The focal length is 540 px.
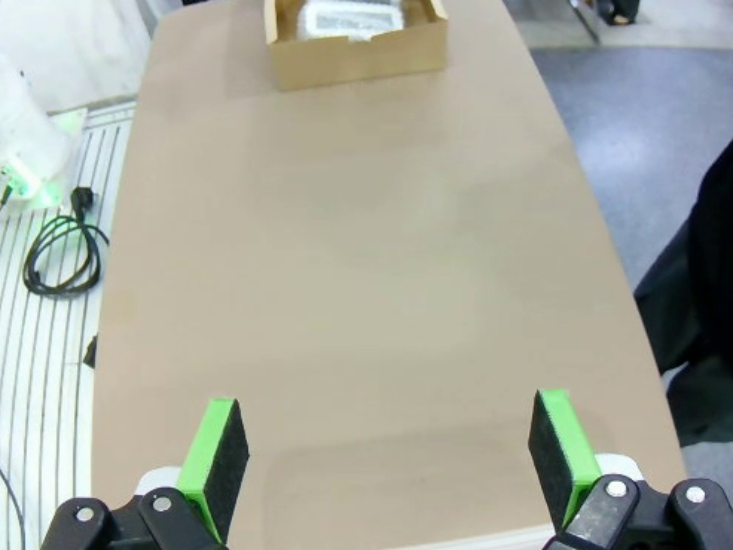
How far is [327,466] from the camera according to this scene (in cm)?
48.8

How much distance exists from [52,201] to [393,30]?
0.64 metres

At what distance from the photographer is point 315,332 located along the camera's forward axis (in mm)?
555

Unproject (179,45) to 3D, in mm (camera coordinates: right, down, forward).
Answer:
(-314, -379, 812)

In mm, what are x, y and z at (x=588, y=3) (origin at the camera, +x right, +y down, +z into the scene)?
(1080, -1320, 2267)

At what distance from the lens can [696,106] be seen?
1.93m

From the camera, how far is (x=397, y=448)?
0.49m

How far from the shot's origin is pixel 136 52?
184.7 centimetres

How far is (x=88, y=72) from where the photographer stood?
180.6cm

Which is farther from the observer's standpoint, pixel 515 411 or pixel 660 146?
pixel 660 146

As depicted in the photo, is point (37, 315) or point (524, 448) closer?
point (524, 448)

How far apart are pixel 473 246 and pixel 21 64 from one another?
6.428 ft

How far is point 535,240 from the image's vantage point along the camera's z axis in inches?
23.15

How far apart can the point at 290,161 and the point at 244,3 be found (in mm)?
398

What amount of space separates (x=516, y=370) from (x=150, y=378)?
37.8cm

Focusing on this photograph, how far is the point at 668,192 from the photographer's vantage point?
1718 mm

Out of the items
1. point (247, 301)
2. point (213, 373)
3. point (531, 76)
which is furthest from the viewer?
point (531, 76)

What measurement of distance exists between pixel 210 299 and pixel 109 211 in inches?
14.46

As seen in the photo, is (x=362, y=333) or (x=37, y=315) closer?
(x=362, y=333)

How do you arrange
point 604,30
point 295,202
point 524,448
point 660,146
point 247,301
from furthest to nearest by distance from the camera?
point 604,30 > point 660,146 > point 295,202 > point 247,301 > point 524,448

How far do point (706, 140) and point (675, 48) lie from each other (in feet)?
1.99

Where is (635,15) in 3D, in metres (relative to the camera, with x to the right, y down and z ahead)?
(1.270, -1.219, 2.138)

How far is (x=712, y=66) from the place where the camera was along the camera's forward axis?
6.730ft
